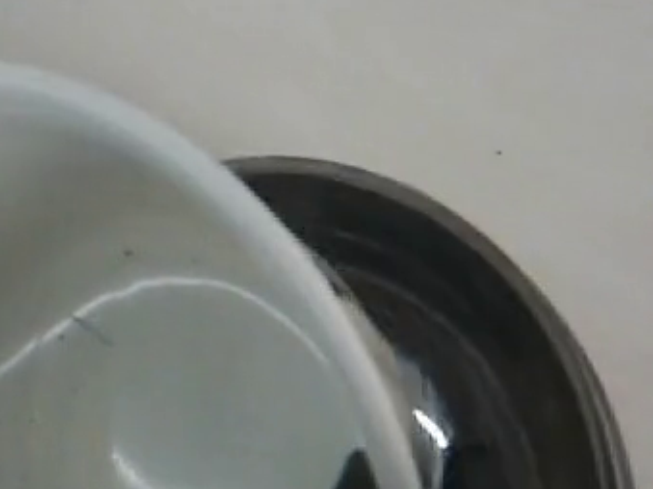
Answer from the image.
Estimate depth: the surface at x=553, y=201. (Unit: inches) 9.8 in
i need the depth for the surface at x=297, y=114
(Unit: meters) 0.287 m
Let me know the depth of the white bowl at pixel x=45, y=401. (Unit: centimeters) 15.0 cm
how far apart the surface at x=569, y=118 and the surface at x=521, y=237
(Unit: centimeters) 3.6 cm
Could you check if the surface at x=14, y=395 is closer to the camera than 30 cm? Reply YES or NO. YES
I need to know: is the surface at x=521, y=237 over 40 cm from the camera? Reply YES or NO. NO
